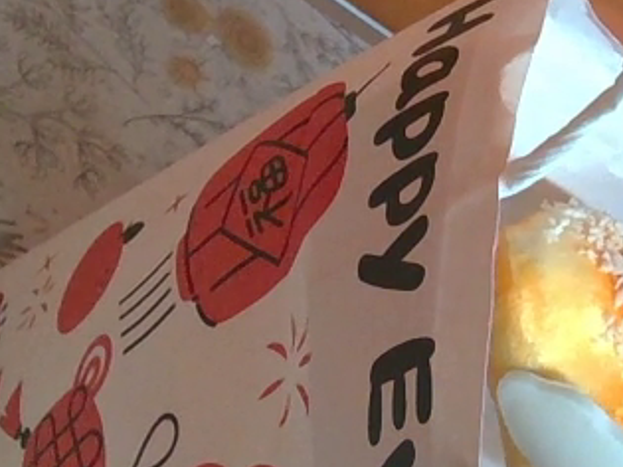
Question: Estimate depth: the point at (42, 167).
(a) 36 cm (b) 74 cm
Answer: (a) 36 cm

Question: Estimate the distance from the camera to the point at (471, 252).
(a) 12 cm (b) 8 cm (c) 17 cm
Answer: (a) 12 cm

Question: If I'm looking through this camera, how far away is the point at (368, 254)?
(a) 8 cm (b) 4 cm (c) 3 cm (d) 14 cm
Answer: (d) 14 cm

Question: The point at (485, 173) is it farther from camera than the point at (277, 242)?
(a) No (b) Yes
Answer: (a) No

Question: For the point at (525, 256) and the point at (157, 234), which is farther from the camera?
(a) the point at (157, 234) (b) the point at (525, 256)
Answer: (a) the point at (157, 234)

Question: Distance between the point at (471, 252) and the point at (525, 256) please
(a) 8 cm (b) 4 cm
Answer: (b) 4 cm

